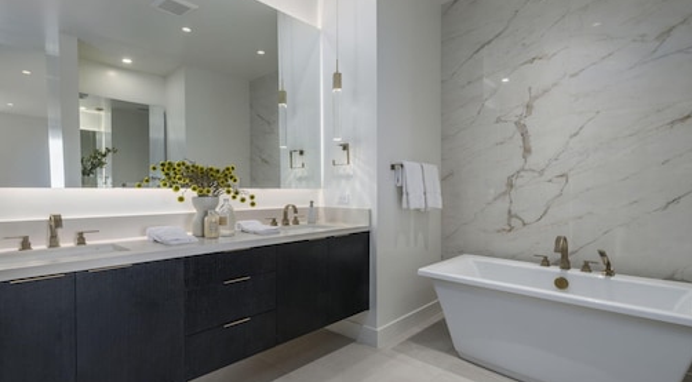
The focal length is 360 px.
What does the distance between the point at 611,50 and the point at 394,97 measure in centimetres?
152

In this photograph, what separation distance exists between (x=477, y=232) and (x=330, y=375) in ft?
5.76

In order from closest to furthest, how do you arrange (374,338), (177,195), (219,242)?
(219,242)
(177,195)
(374,338)

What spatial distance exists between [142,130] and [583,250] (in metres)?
3.11

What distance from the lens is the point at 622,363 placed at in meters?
1.82

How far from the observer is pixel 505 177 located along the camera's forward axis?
2.99 meters

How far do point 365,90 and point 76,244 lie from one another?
2.01m

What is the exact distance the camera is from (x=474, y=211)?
3171mm

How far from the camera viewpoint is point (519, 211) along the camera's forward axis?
293cm

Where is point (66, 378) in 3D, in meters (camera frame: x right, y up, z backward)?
(-1.03, -0.69, -1.32)

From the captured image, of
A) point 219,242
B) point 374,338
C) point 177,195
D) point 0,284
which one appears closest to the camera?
point 0,284

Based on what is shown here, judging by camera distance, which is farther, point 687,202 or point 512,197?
point 512,197

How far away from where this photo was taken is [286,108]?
9.33ft

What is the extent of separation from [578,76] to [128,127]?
121 inches

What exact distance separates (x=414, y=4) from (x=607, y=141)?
181cm

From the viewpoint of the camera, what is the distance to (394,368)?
90.9 inches

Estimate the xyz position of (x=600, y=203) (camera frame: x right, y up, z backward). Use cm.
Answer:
(181, -9, -257)

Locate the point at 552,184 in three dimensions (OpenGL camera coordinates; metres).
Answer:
(1.59, 0.06, -2.77)

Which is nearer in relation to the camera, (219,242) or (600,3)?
(219,242)

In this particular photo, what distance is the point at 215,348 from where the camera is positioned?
1748 millimetres

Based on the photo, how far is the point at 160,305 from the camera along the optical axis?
1552mm

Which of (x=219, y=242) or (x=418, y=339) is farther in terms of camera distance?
(x=418, y=339)

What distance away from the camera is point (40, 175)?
67.3 inches
